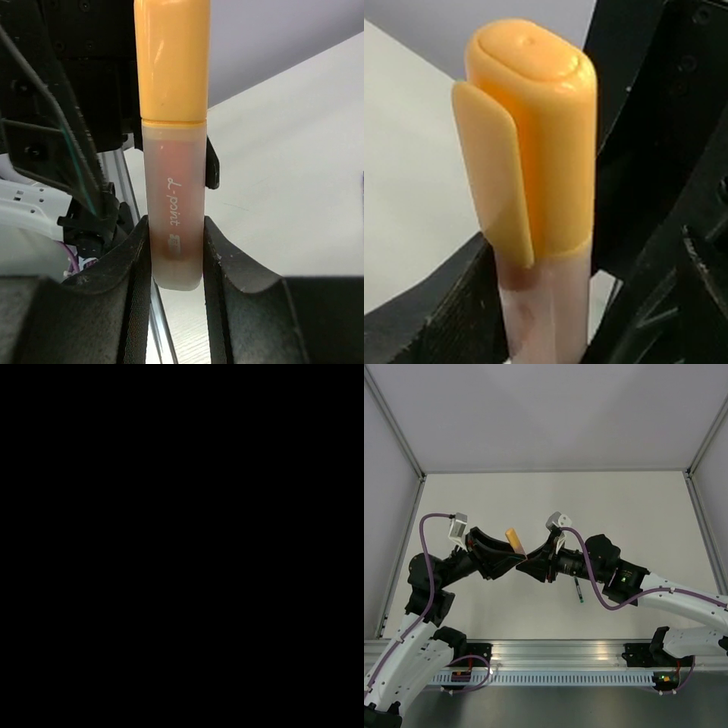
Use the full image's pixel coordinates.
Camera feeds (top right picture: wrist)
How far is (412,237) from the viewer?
24.30 inches

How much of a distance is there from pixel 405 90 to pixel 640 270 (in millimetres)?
663

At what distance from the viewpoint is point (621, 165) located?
8.01 inches

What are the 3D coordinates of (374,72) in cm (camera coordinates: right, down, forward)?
(-20.5, -13.2, 78.1)

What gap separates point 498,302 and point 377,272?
0.447 m

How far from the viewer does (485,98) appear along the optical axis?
10.3 cm

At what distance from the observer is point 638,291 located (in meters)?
0.164

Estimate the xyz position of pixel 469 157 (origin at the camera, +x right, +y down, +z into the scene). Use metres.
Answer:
(-0.013, -0.004, 0.115)

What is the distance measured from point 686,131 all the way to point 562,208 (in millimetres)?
92

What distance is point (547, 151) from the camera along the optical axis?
10.5 centimetres

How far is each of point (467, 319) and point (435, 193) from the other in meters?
0.576

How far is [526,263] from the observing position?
0.422 ft

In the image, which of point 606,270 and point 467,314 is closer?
point 467,314

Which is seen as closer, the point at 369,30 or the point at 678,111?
the point at 678,111

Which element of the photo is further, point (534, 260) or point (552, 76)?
point (534, 260)

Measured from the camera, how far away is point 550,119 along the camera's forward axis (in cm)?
10.1

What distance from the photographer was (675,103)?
0.642 feet
